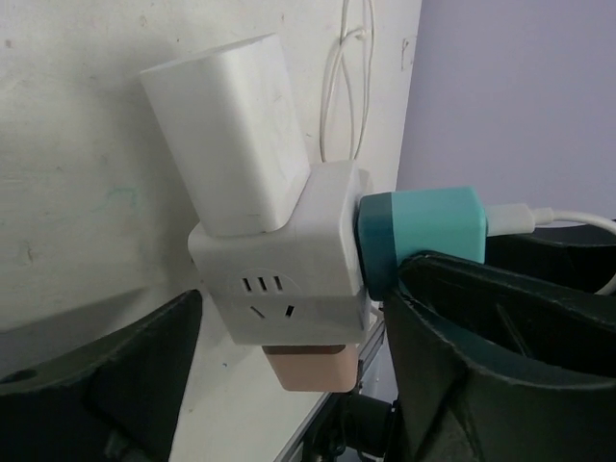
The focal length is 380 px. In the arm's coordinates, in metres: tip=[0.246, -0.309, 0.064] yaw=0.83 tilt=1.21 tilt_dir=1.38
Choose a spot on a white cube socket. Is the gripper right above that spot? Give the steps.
White cube socket: pixel (280, 279)
Spot straight below the gripper: (293, 296)
Gap right in the image ≈ -0.013 m
Gap up in the image ≈ 0.013 m
Image right, in the arm's axes = (cos(yaw), sin(yaw)) = (cos(0.83), sin(0.83)) = (0.675, 0.738)
Image up, in the arm's axes = (-sin(yaw), cos(yaw)) = (-0.738, 0.675)
Move = gap right × image right + gap up × image up = -0.013 × (0.675, 0.738) + 0.013 × (-0.738, 0.675) = (-0.018, -0.001) m
Goal = tip + move = (0.246, -0.309) + (-0.018, -0.001) = (0.228, -0.310) m
Length of the move = √((-0.018)² + (-0.001)²) = 0.018 m
Lined up (within 0.02 m)? 0.018 < 0.02, so yes
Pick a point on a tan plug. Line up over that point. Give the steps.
Tan plug: pixel (313, 365)
Spot straight below the gripper: (293, 296)
Gap right in the image ≈ 0.014 m
Gap up in the image ≈ -0.042 m
Image right, in the arm's axes = (cos(yaw), sin(yaw)) = (cos(0.83), sin(0.83)) = (0.675, 0.738)
Image up, in the arm's axes = (-sin(yaw), cos(yaw)) = (-0.738, 0.675)
Move = gap right × image right + gap up × image up = 0.014 × (0.675, 0.738) + (-0.042) × (-0.738, 0.675) = (0.040, -0.018) m
Goal = tip + move = (0.246, -0.309) + (0.040, -0.018) = (0.286, -0.327) m
Length of the move = √(0.040² + (-0.018)²) = 0.044 m
Lined up already (within 0.02 m)? 0.044 ≥ 0.02, so no
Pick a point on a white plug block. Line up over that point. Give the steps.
White plug block: pixel (231, 136)
Spot straight below the gripper: (293, 296)
Gap right in the image ≈ -0.028 m
Gap up in the image ≈ 0.063 m
Image right, in the arm's axes = (cos(yaw), sin(yaw)) = (cos(0.83), sin(0.83)) = (0.675, 0.738)
Image up, in the arm's axes = (-sin(yaw), cos(yaw)) = (-0.738, 0.675)
Move = gap right × image right + gap up × image up = -0.028 × (0.675, 0.738) + 0.063 × (-0.738, 0.675) = (-0.065, 0.022) m
Goal = tip + move = (0.246, -0.309) + (-0.065, 0.022) = (0.181, -0.287) m
Length of the move = √((-0.065)² + 0.022²) = 0.069 m
Lined up already (within 0.02 m)? 0.069 ≥ 0.02, so no
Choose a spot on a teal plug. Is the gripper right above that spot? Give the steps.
Teal plug: pixel (423, 236)
Spot straight below the gripper: (293, 296)
Gap right in the image ≈ 0.012 m
Gap up in the image ≈ 0.028 m
Image right, in the arm's axes = (cos(yaw), sin(yaw)) = (cos(0.83), sin(0.83)) = (0.675, 0.738)
Image up, in the arm's axes = (-sin(yaw), cos(yaw)) = (-0.738, 0.675)
Move = gap right × image right + gap up × image up = 0.012 × (0.675, 0.738) + 0.028 × (-0.738, 0.675) = (-0.013, 0.028) m
Goal = tip + move = (0.246, -0.309) + (-0.013, 0.028) = (0.233, -0.281) m
Length of the move = √((-0.013)² + 0.028²) = 0.031 m
Lined up (within 0.02 m)? 0.031 ≥ 0.02, so no
